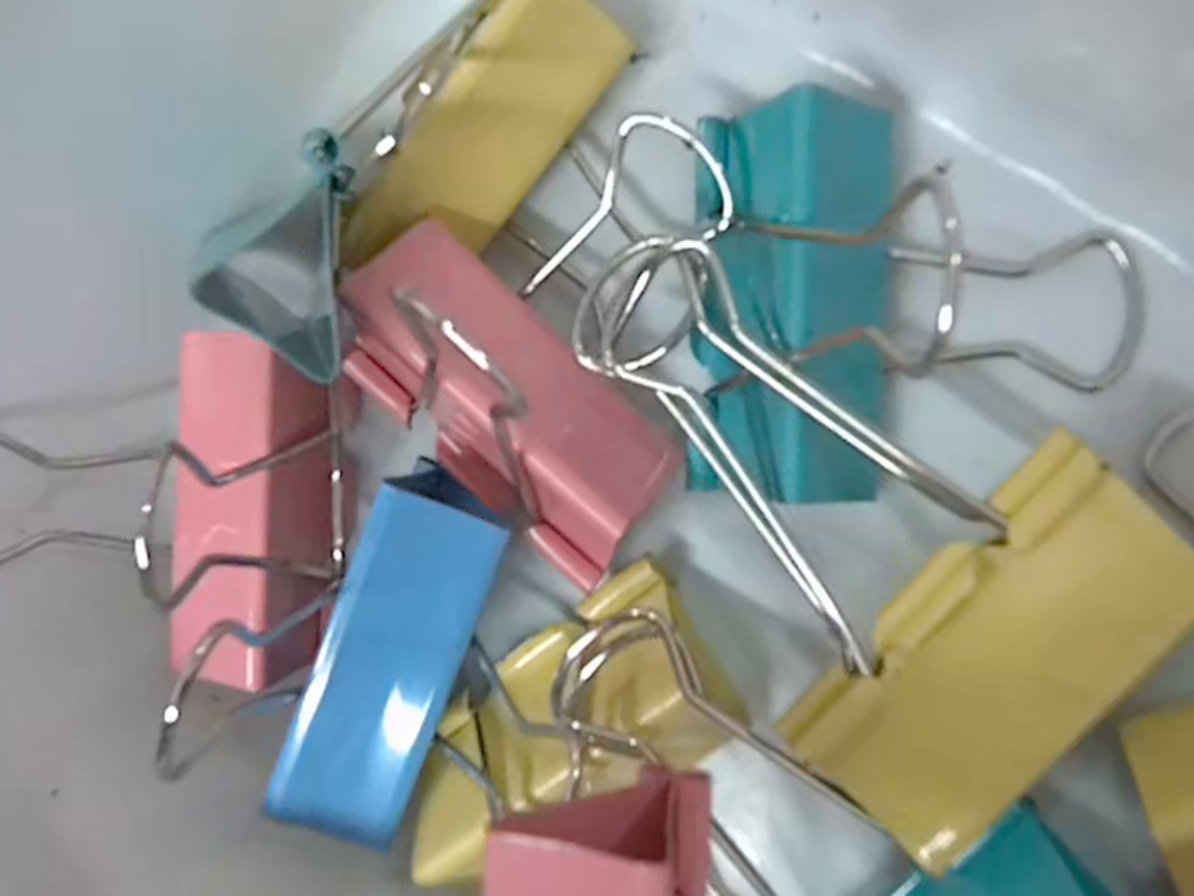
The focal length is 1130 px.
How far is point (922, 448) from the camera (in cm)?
16.0
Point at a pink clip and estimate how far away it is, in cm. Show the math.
Pixel: (534, 415)
Edges: (364, 268), (632, 526)
Size in pixels = sqrt((632 - 364)**2 + (526 - 268)**2) = 372 px
True size ~ 5.1 cm
Distance from the camera = focal length * true size / size in pixels = 1130 * 5.1 / 372 = 15.5 cm
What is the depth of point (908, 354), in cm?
16.0
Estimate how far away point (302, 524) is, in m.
0.170
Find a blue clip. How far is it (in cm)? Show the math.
Pixel: (433, 541)
Edges: (325, 632), (456, 681)
Size in pixels = sqrt((456 - 325)**2 + (681 - 632)**2) = 140 px
True size ~ 2.0 cm
Distance from the camera = focal length * true size / size in pixels = 1130 * 2.0 / 140 = 16.1 cm
